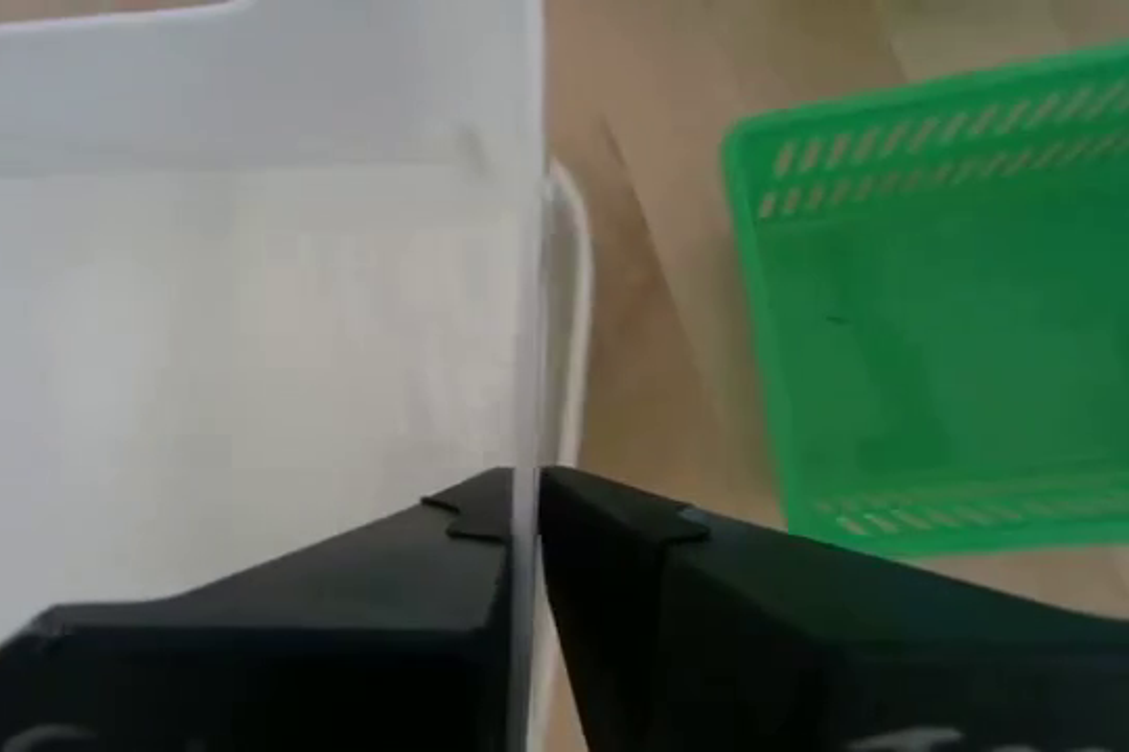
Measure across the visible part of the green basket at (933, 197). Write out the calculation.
Actual size ≈ 11.7 cm
Edges: (928, 85), (958, 549)
Size in the image = √((958 − 928)² + (549 − 85)²) = 465 px
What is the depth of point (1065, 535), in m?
0.155
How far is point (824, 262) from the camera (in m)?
0.213
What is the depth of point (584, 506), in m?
0.076
